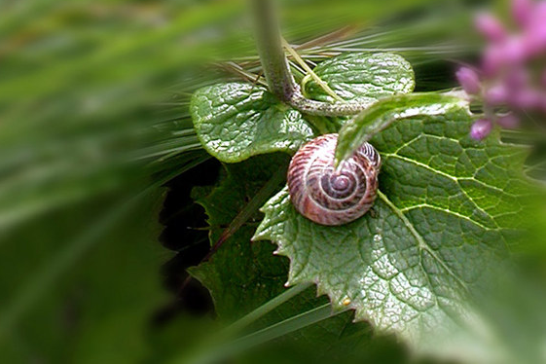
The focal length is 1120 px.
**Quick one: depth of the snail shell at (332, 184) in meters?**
Maybe 0.234 m.

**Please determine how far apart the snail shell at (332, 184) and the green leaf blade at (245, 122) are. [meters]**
That's roughly 0.025 m.

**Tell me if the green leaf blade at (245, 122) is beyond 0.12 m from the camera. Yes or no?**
Yes.

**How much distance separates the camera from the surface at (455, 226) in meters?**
Somewhere near 0.232 m.

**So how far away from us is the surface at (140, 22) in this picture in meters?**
Somewhere near 0.224 m.

